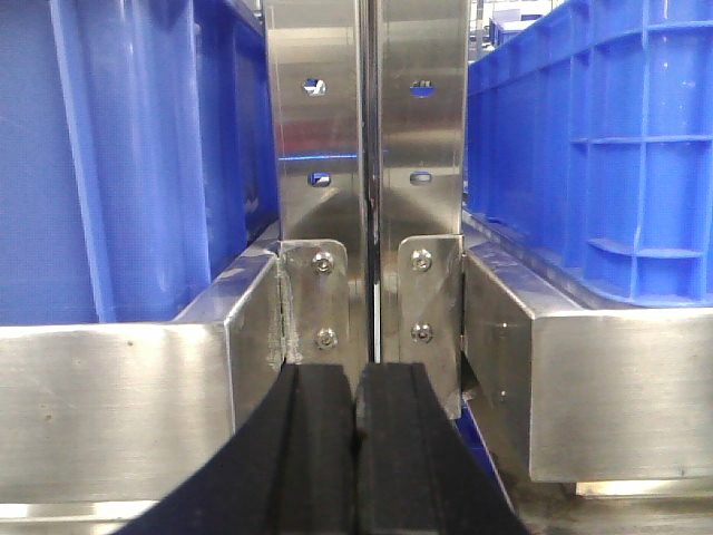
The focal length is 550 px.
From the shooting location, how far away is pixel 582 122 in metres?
0.303

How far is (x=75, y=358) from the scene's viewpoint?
204mm

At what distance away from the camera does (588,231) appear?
295 millimetres

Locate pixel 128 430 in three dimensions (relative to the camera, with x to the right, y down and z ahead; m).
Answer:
(-0.079, 0.068, 0.204)

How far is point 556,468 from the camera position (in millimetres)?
221

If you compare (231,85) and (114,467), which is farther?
(231,85)

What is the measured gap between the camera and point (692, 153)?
0.244 metres

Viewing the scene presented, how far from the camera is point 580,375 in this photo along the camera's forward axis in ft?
0.719

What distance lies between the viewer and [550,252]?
0.346m

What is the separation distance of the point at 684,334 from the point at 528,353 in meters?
0.061

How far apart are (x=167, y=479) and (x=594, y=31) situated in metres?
0.284

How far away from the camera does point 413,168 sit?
0.315m

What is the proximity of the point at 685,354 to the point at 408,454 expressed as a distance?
18.7cm

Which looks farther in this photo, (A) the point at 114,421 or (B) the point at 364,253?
(B) the point at 364,253

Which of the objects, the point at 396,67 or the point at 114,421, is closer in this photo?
the point at 114,421

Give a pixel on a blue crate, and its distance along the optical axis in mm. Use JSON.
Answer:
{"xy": [124, 156], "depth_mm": 242}

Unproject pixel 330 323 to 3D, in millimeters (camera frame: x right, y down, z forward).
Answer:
(-8, 49, 341)

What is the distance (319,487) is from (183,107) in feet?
0.745
